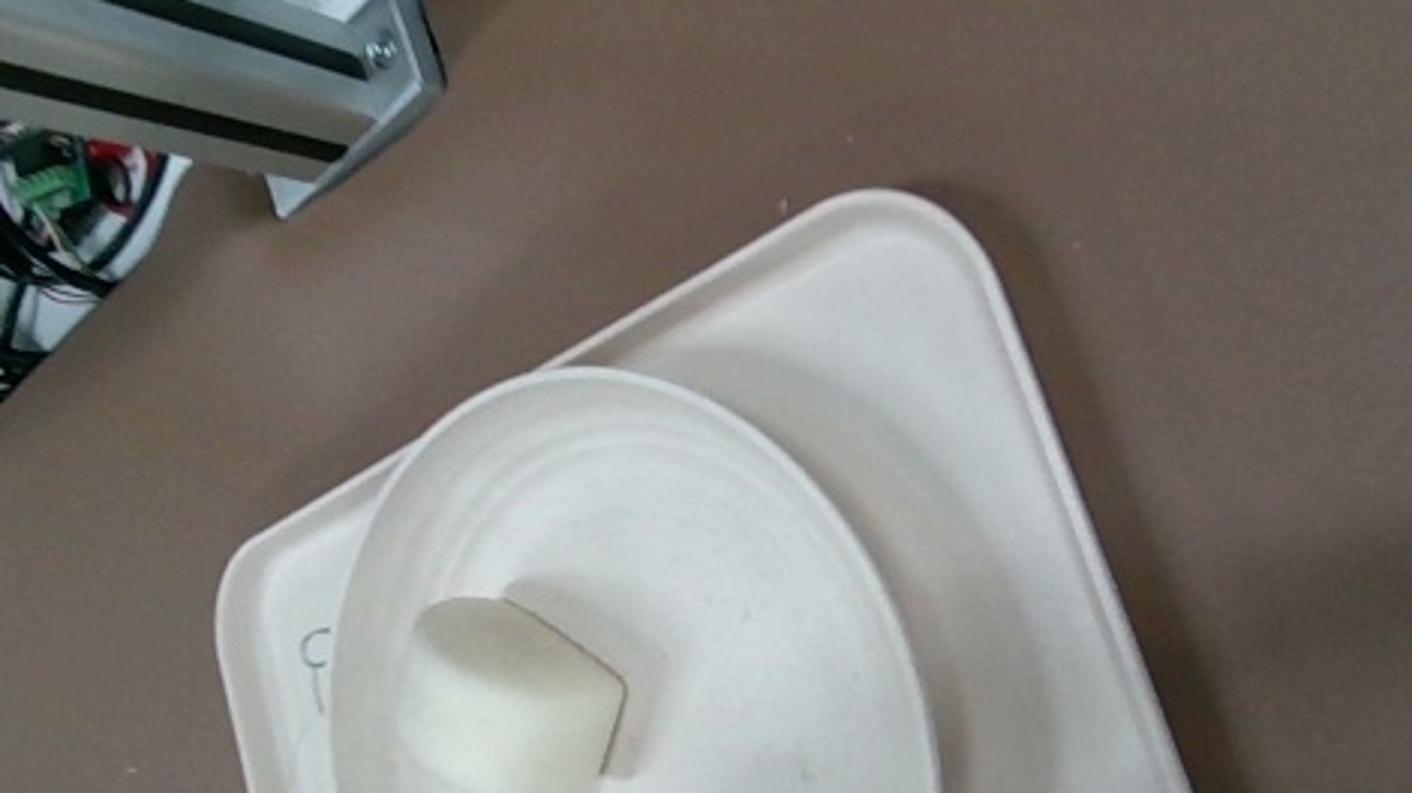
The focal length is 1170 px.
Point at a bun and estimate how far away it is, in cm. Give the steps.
Location: (518, 698)
Endpoints: (408, 673), (615, 734)
Span in the image = √((615 − 408)² + (734 − 673)²) = 216 px
True span ≈ 5.3 cm
Distance = focal length × true span ÷ span in the image = 1170 × 5.3 ÷ 216 = 28.7 cm
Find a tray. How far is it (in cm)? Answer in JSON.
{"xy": [989, 422], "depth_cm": 25.5}
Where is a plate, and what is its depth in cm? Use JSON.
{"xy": [764, 782], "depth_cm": 28.6}
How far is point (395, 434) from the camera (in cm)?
36.1
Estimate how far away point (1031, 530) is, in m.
0.25
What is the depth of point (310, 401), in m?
0.38
